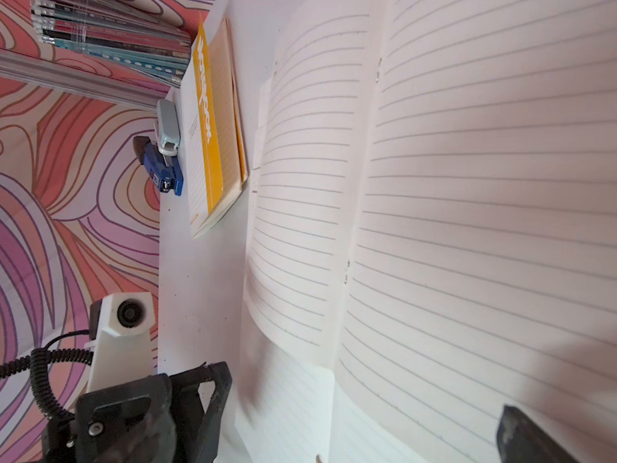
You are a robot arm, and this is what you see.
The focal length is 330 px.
For the TCP to aim directly at the notebook located at [538, 115], the required in-plane correction is 6.7cm right and 7.1cm up.
The side-to-side move that centers the gripper on the page located at [328, 49] is 0.8cm left.
The forward distance from the fingertips along the approach axis to the page located at [328, 49] is 18.0cm.
